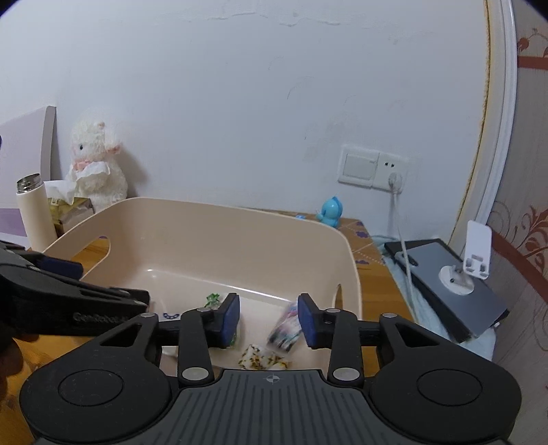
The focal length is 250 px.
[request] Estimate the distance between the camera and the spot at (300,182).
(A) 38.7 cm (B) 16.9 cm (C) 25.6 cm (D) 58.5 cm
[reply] D
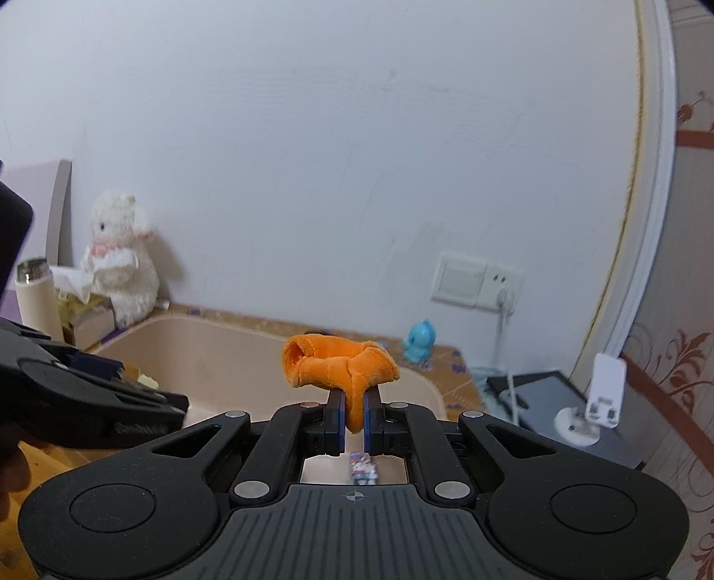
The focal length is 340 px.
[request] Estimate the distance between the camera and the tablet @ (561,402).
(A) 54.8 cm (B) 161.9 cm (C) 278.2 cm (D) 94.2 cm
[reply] A
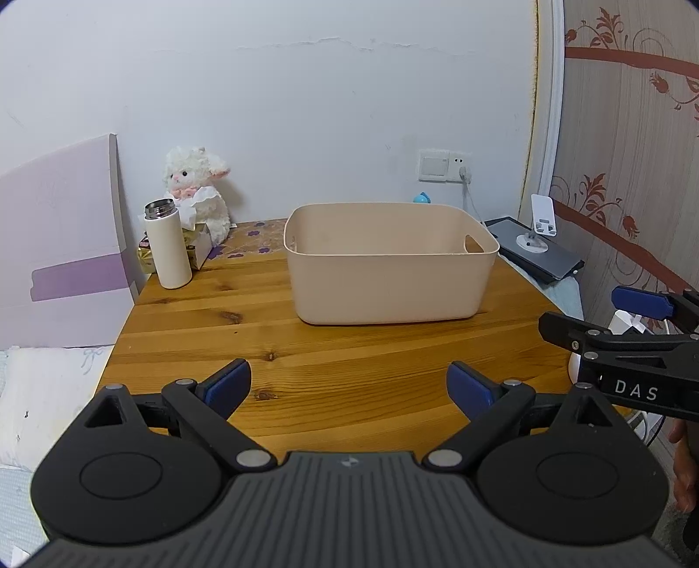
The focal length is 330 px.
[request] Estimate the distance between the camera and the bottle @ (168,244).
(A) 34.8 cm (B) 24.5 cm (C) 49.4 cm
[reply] C
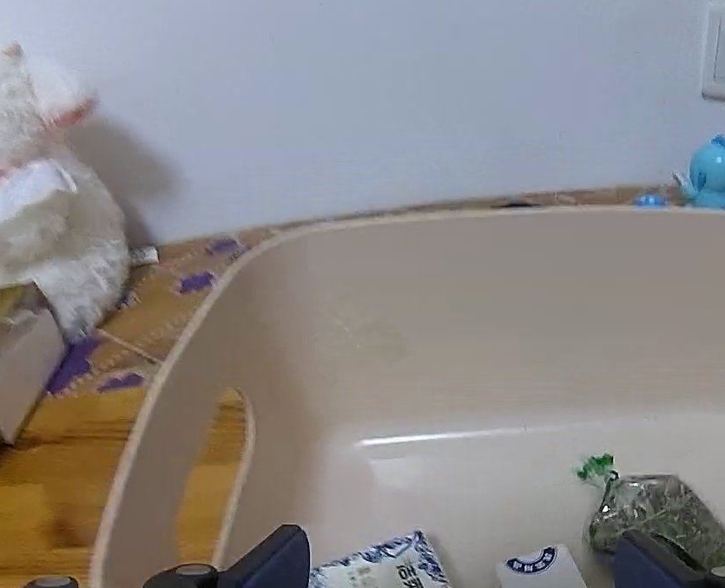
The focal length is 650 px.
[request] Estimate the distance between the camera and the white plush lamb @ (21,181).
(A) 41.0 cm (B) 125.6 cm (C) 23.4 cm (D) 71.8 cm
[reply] A
